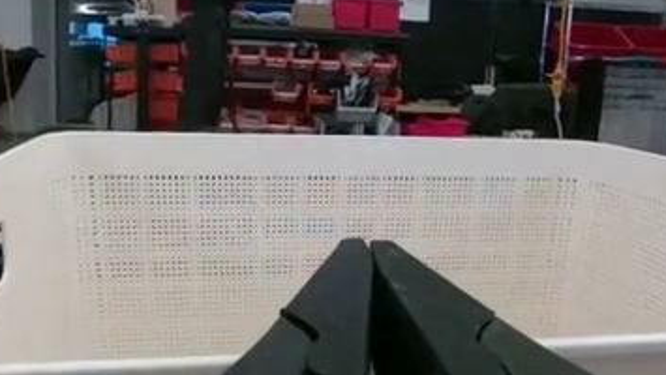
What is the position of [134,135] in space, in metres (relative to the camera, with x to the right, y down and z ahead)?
(-0.124, -0.032, 0.370)

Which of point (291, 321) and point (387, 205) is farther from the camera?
point (387, 205)

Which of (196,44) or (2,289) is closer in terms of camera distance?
(2,289)

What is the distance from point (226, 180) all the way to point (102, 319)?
0.115 m

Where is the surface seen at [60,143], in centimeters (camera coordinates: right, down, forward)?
(-16.0, -2.6, 34.7)

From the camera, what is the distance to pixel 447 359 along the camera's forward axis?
2.53 inches

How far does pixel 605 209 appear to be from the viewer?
0.404m

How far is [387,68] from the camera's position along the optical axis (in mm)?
2304

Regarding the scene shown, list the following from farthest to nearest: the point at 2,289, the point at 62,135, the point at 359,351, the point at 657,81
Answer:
the point at 657,81 → the point at 62,135 → the point at 2,289 → the point at 359,351

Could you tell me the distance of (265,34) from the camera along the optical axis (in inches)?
89.43

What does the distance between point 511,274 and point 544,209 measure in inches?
2.00

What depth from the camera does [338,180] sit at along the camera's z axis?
40.0cm

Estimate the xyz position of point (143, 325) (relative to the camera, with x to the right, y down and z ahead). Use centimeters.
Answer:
(-12.2, 8.8, 38.5)

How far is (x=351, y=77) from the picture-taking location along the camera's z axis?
2.306m

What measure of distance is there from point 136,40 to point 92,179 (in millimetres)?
2385

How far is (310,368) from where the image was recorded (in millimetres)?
62

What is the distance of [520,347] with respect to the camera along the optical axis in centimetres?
6.6

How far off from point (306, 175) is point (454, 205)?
0.103 metres

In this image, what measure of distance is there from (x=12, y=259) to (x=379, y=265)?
240 mm

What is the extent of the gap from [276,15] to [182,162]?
80.03 inches

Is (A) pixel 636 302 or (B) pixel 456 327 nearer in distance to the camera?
(B) pixel 456 327

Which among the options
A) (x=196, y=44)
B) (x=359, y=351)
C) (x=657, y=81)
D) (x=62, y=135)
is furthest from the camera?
(x=657, y=81)

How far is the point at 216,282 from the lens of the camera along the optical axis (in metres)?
0.396
